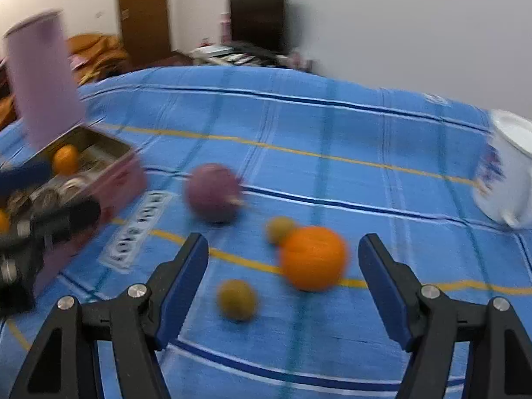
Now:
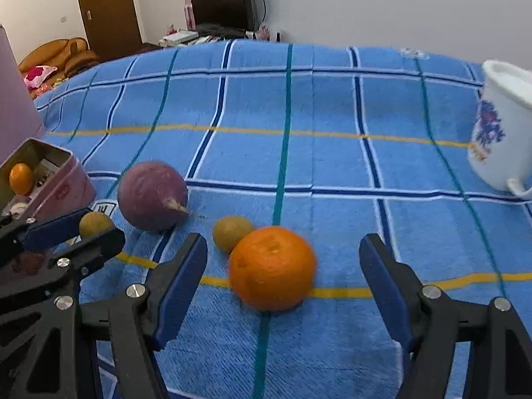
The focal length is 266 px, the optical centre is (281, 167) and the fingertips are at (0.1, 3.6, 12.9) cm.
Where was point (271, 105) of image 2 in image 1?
[313, 132]
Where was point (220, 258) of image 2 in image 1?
[268, 249]
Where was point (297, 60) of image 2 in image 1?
[337, 95]
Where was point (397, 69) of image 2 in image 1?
[422, 113]
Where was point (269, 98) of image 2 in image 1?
[312, 126]
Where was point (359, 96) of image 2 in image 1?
[389, 133]
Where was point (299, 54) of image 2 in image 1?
[339, 90]
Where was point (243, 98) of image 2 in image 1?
[288, 122]
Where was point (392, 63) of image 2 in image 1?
[418, 107]
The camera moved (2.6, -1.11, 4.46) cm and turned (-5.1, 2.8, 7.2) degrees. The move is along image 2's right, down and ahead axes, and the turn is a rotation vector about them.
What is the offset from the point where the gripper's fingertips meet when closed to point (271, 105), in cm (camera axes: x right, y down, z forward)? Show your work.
In image 1: (313, 132)
Lens distortion: small
With the camera's turn undone = (313, 132) rotated by (5.1, -2.8, -7.2) degrees = (294, 105)
Disparity in x = 294 − 271 = 23 px
Pixels from centre = 294 − 281 = 13 px
Depth = (focal length × move right − pixels from centre × move ahead) ÷ disparity = (266 × 2.6 − 13 × 4.46) ÷ 23 = (691.6 − 57.98) ÷ 23 = 633.62 ÷ 23 = 27.5 cm
Right of the camera = (x − centre x) × depth ÷ focal length = (271 − 281) × 27.5 ÷ 266 = -1.0 cm
Down from the camera = (y − centre y) × depth ÷ focal length = (105 − 167) × 27.5 ÷ 266 = -6.4 cm
From the fingertips = (right, down, depth) − fingertips = (-1.0, -6.4, 27.5) − (0.1, 3.6, 12.9) = (-1.1, -10.0, 14.6) cm
Is that point where the fingertips would close? no
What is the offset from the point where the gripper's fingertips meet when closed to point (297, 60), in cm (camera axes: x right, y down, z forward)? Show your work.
In image 1: (337, 95)
Lens distortion: too large to triangulate
Depth by eye ≈ 28.7 cm
Right of the camera ≈ 1.8 cm
Down from the camera ≈ -12.3 cm
From the fingertips = (right, down, depth) − fingertips = (1.8, -12.3, 28.7) − (0.1, 3.6, 12.9) = (1.7, -15.9, 15.8) cm
Is that point where the fingertips would close? no
